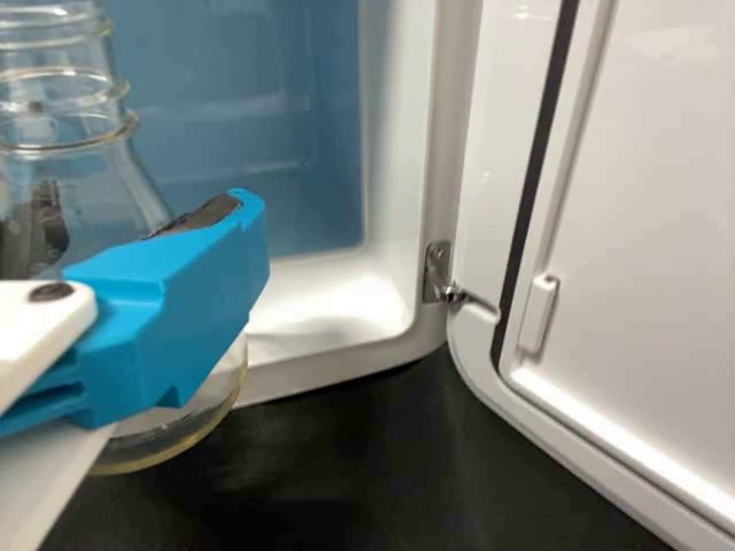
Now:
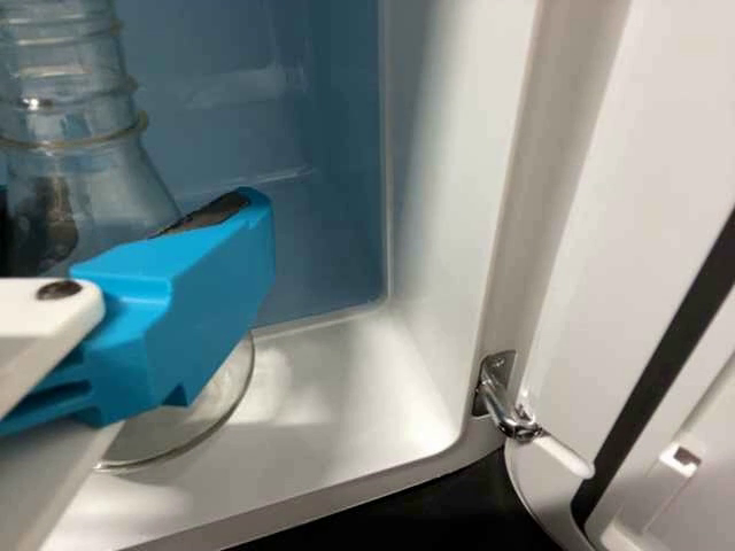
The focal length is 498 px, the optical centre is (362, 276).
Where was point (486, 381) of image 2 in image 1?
[430, 269]
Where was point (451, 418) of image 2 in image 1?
[407, 308]
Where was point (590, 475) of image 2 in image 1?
[498, 320]
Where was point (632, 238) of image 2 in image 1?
[501, 122]
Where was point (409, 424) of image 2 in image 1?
[377, 318]
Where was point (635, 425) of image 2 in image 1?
[517, 262]
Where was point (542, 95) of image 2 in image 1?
[447, 37]
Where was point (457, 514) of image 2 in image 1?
[412, 388]
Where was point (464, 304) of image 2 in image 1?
[413, 205]
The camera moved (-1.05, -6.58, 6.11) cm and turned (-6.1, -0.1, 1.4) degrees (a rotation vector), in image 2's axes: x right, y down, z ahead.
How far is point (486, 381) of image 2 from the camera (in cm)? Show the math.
Match in image 1: (430, 269)
Lens distortion: small
Corrected for the turn = (430, 269) rotated by (6.1, 0.1, -1.4) degrees = (431, 214)
Disparity in y = 214 - 381 = -167 px
Pixels from centre = 214 - 276 = -62 px
Depth = (focal length * move down - pixels from centre * move ahead) / disparity = (498 * (-6.58) - (-62) * 6.11) / (-167) = (-3276.84 - (-378.82)) / (-167) = -2898.02 / (-167) = 17.4 cm
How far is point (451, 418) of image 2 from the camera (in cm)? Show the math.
Match in image 1: (407, 308)
Lens distortion: small
Corrected for the turn = (407, 308) rotated by (6.1, 0.1, -1.4) degrees = (408, 254)
Disparity in y = 254 - 418 = -164 px
Pixels from centre = 254 - 276 = -22 px
Depth = (focal length * move down - pixels from centre * move ahead) / disparity = (498 * (-6.58) - (-22) * 6.11) / (-164) = (-3276.84 - (-134.42)) / (-164) = -3142.42 / (-164) = 19.2 cm
